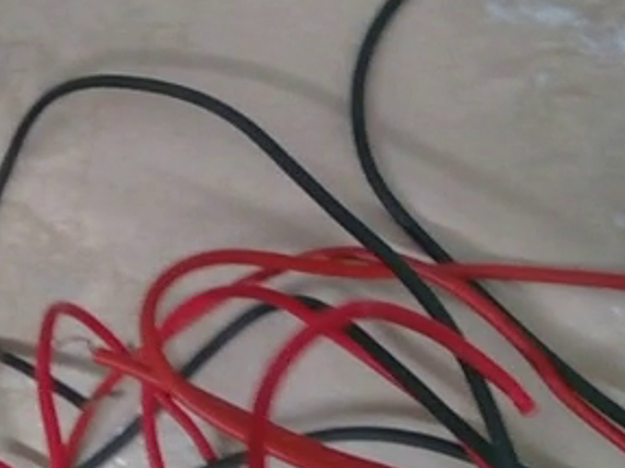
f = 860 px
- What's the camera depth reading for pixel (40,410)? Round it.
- In this image, the depth of pixel (40,410) is roughly 22 centimeters.
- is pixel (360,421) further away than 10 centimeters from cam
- Yep.
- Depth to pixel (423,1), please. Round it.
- Pixel (423,1) appears at a camera distance of 19 centimeters.
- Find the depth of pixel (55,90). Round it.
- The estimated depth of pixel (55,90) from the camera is 22 centimeters.
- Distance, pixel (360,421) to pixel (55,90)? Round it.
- Going straight from pixel (360,421) to pixel (55,90) covers 11 centimeters.
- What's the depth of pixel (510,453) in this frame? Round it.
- Pixel (510,453) is at a depth of 19 centimeters.
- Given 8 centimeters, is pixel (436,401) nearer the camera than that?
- Nope.
